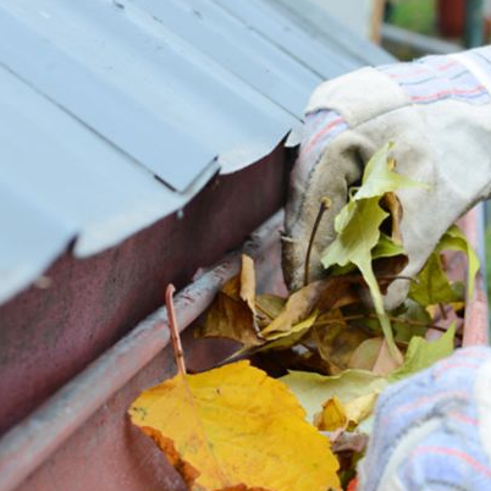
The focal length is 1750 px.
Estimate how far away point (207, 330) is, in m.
0.875
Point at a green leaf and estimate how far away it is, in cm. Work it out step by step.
Pixel: (360, 252)
Endpoints: (349, 202), (391, 352)
Size in the image = √((391 - 349)² + (352 - 202)²) = 156 px
Actual size ≈ 8.1 cm
Distance from the camera = focal length · actual size / size in the image = 1750 · 8.1 / 156 = 90.9 cm
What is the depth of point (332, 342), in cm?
93.5
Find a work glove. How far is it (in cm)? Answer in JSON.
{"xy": [430, 142], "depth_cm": 94.4}
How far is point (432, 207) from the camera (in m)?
0.947
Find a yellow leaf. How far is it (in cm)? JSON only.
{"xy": [242, 440], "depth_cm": 81.5}
